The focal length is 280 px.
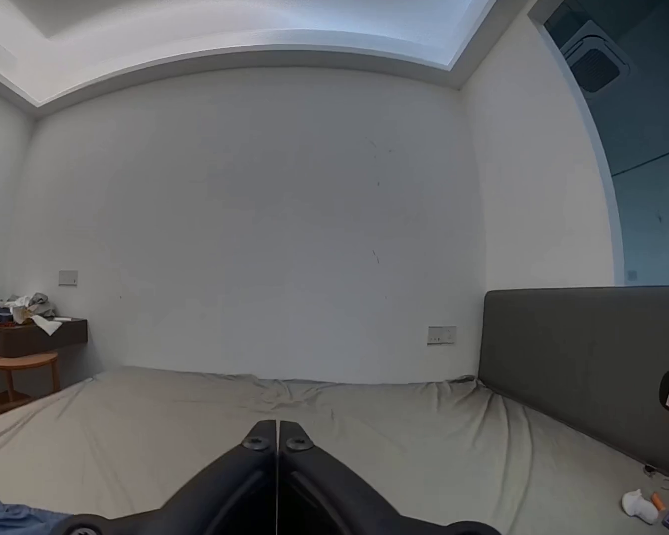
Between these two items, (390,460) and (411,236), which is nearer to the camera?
(390,460)

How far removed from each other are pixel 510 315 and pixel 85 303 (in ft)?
7.560

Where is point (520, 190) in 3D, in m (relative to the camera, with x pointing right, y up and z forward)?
(0.950, 0.405, 1.234)

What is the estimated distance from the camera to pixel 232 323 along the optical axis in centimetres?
131.4

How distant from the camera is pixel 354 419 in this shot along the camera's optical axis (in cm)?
92.2

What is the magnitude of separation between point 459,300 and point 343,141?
106.6 centimetres

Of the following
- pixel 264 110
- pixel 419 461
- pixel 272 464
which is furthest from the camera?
pixel 264 110

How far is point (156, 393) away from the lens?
2.988 ft

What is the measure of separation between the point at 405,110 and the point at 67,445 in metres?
2.170

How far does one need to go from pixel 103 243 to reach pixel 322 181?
1.304 m

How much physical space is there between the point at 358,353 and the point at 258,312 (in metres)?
0.539

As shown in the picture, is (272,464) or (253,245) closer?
(272,464)

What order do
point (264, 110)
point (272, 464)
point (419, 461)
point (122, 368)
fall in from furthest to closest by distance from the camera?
point (264, 110) > point (122, 368) > point (419, 461) > point (272, 464)

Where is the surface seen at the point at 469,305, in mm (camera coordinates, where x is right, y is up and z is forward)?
(764, -191, 1480)

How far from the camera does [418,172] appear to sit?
5.002 ft

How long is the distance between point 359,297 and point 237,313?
0.609 metres

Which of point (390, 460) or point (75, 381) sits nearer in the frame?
point (390, 460)

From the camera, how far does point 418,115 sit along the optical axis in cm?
157.4

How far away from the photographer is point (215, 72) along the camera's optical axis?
1.449 meters

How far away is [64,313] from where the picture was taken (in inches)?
45.80

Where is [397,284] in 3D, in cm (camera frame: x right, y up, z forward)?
(32.7, -8.2, 144.1)

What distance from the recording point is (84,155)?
128.0 centimetres

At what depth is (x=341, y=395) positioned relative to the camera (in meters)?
1.168
